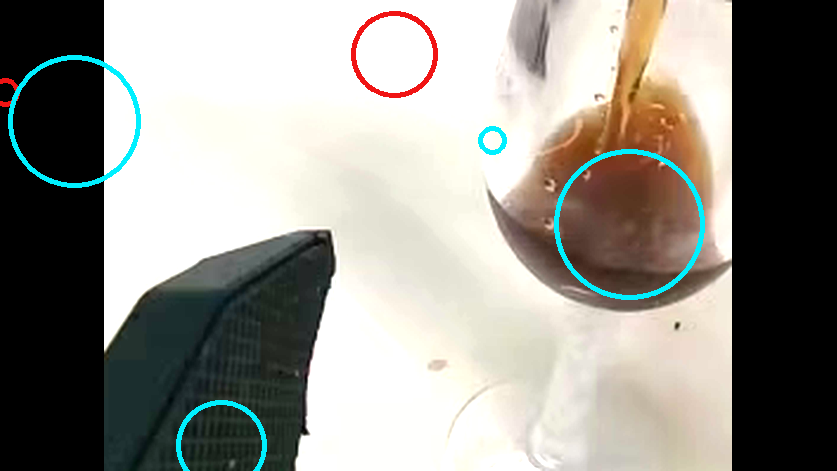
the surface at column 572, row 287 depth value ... 8.1 inches
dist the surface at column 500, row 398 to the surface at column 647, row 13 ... 6.8 inches
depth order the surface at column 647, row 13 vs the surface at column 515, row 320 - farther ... The surface at column 515, row 320
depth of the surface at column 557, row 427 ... 11.1 inches
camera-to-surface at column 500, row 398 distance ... 12.2 inches
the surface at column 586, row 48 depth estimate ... 6.8 inches
